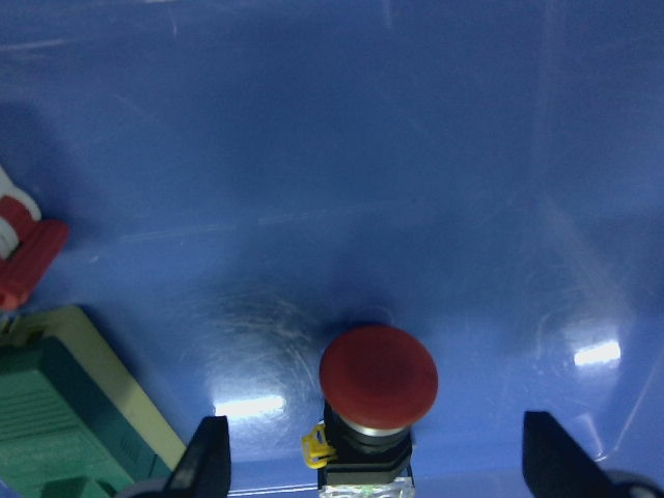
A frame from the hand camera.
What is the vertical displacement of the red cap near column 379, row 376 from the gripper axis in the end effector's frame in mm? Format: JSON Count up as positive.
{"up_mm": 21}
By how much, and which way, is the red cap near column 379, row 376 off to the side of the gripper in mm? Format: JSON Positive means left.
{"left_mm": -1}
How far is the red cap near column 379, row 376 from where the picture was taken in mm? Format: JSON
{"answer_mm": 146}
